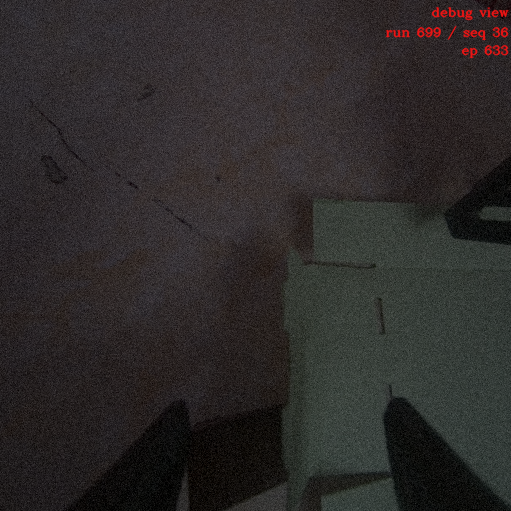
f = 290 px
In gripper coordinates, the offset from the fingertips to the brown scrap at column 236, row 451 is two centimetres to the left, four centimetres down and one centimetre forward.
